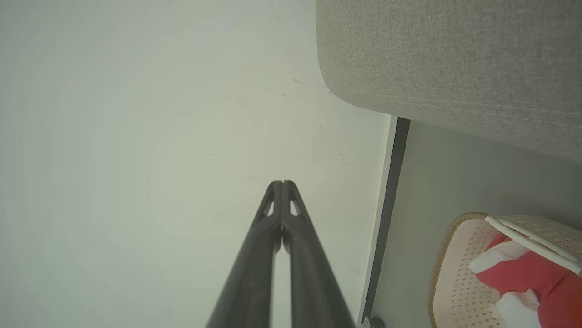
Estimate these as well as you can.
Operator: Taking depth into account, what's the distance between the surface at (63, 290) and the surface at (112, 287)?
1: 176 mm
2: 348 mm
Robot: 1
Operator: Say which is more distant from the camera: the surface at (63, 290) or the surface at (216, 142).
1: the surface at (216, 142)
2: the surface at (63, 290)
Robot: 2
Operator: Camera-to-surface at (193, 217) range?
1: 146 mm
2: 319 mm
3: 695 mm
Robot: 3
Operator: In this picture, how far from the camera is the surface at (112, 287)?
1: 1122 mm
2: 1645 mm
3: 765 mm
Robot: 3
